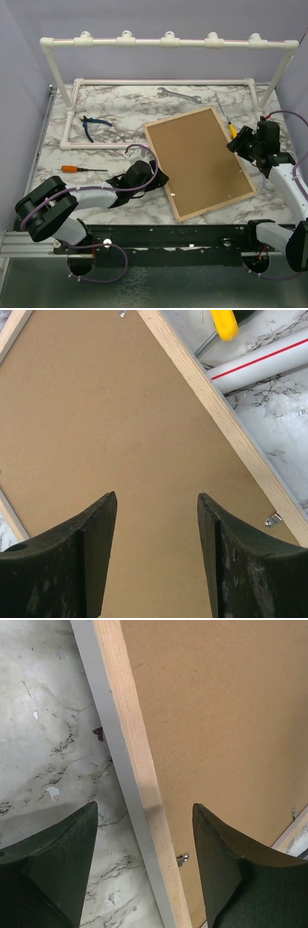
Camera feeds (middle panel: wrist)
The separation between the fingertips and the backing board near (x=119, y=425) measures 13 centimeters.
